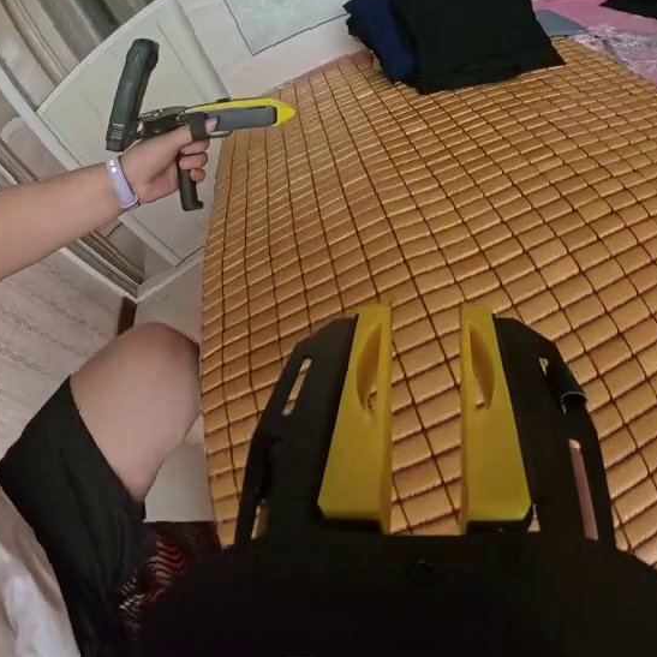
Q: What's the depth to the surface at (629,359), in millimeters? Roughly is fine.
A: 208 mm.
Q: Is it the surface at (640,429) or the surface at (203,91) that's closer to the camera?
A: The surface at (640,429).
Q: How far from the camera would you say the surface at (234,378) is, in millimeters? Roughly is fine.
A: 382 mm.
